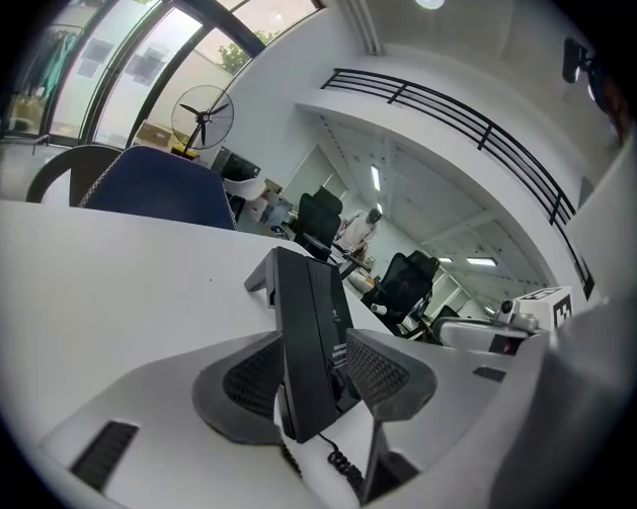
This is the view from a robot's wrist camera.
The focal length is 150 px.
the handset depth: 0.13 m
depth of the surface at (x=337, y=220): 1.44 m
